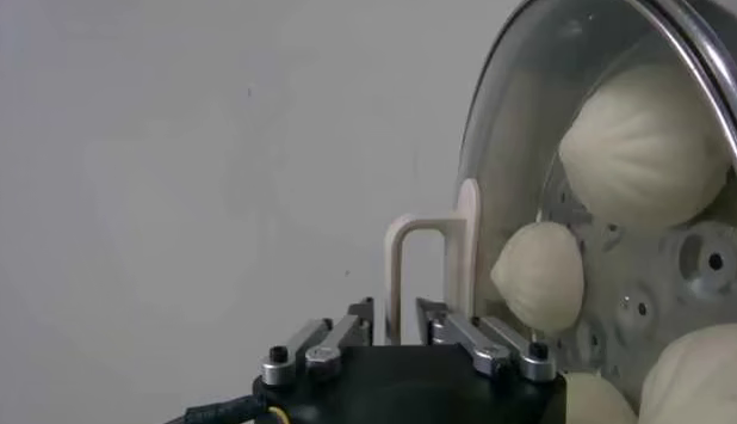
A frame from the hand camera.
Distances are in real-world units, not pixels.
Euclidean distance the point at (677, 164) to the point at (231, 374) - 22.3 in
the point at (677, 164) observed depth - 6.2 in
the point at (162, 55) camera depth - 19.6 in
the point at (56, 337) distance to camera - 21.8 in
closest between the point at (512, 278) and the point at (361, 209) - the point at (512, 278)
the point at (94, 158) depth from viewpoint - 20.4 in
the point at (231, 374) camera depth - 21.7 in
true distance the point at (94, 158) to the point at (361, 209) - 14.1 in
